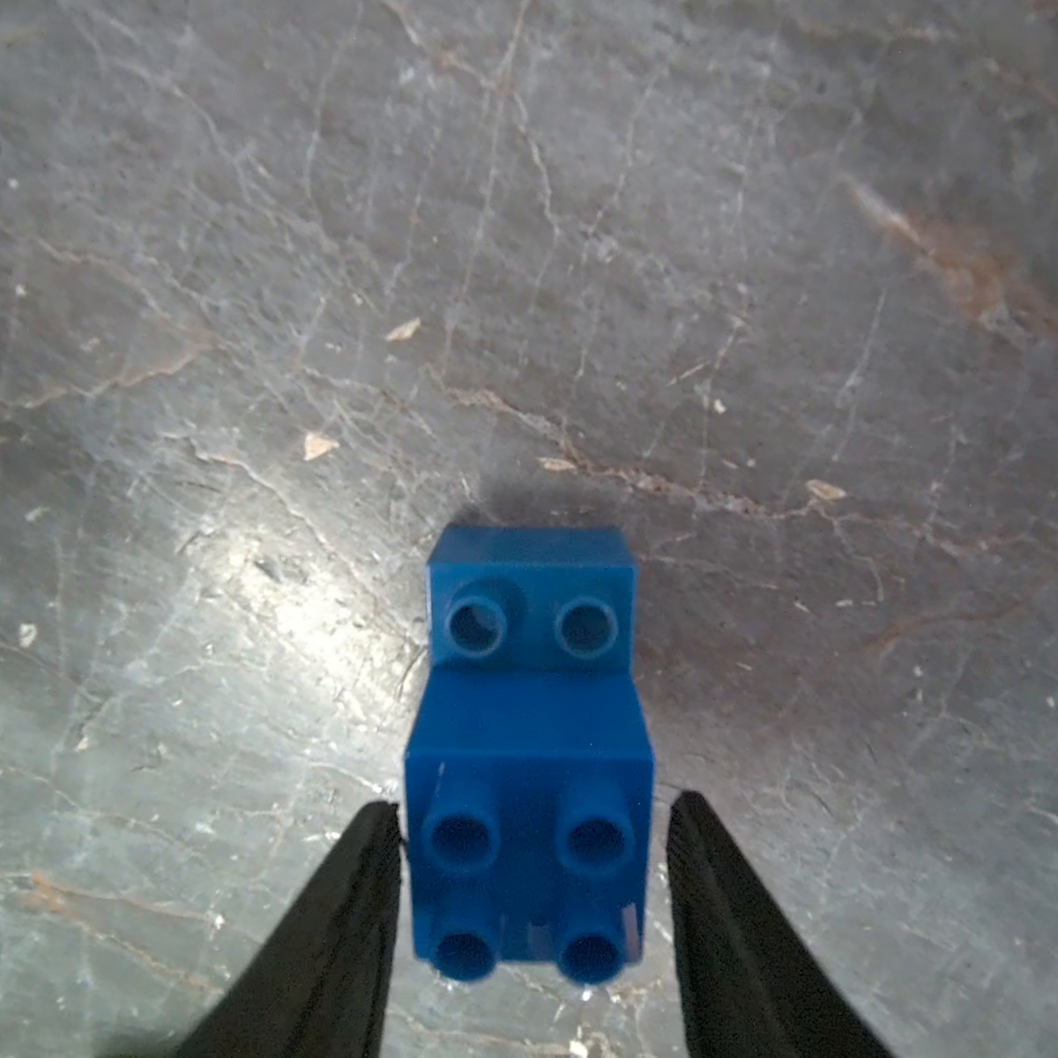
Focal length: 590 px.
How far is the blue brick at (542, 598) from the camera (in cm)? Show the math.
Real size: about 3.0 cm
Edges: (430, 596), (633, 600)
Size in the image = sqrt((633 - 430)^2 + (600 - 596)^2) = 203 px
Depth = focal length * real size / size in the image = 590 * 3.0 / 203 = 8.7 cm
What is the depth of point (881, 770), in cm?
11.6
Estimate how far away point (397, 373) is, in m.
0.101
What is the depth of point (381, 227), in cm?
9.6
